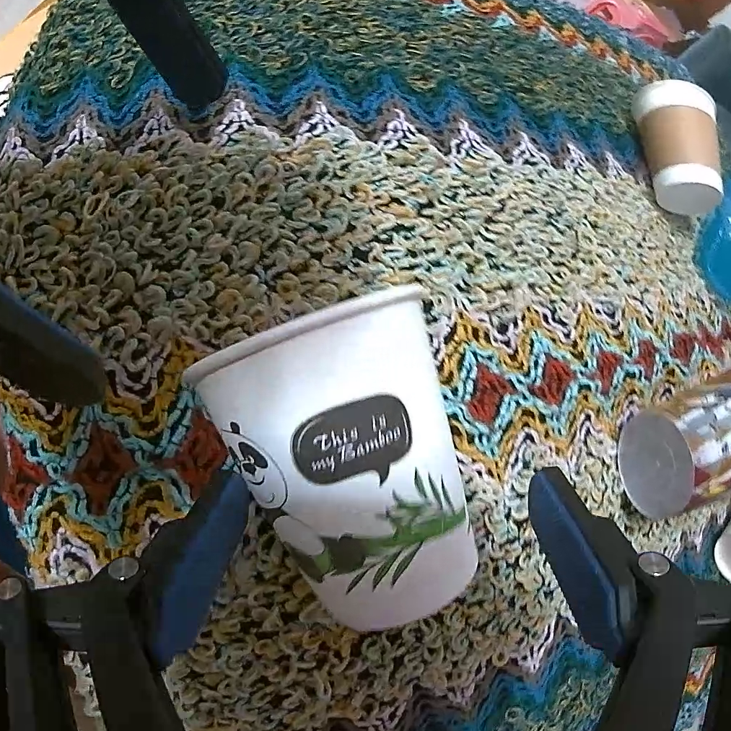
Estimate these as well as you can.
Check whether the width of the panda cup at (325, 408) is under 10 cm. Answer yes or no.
yes
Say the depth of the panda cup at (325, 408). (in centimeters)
roughly 9.5 cm
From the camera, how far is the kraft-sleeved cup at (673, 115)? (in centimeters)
roughly 22.8 cm
